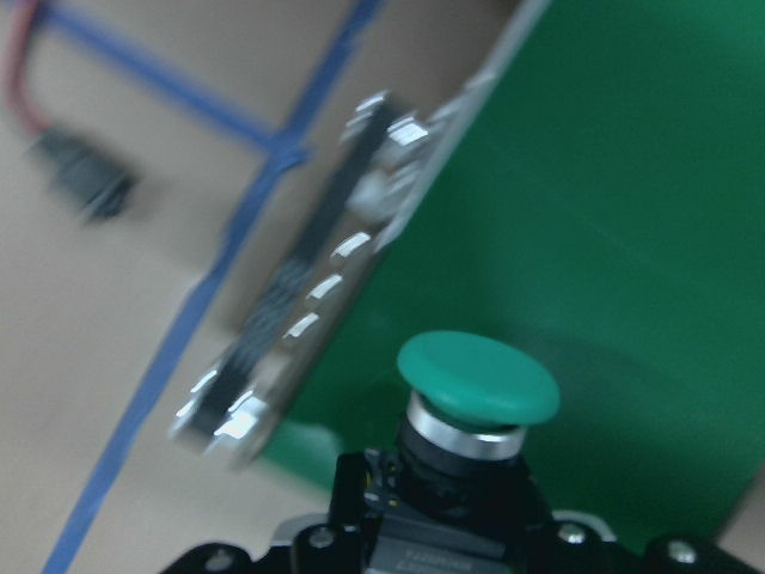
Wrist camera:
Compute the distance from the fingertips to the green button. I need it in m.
0.050 metres.

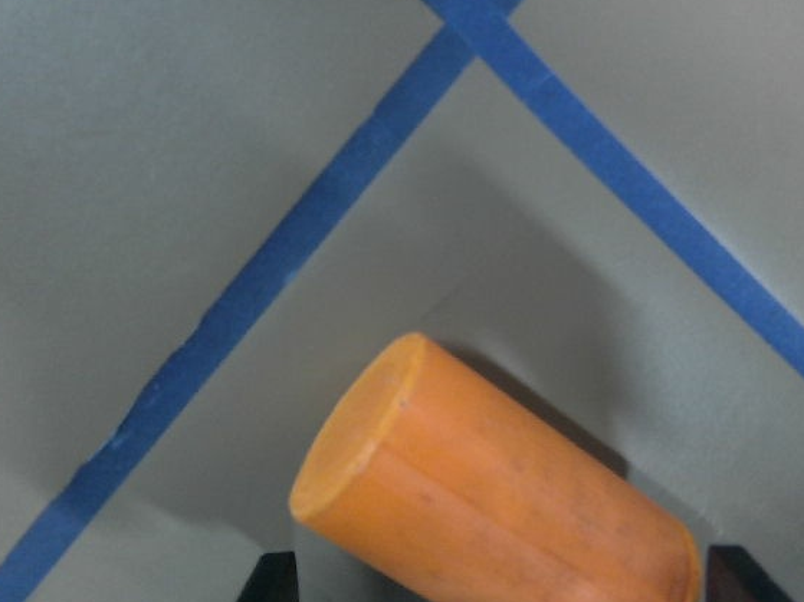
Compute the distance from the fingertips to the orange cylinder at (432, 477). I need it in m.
0.047 metres.

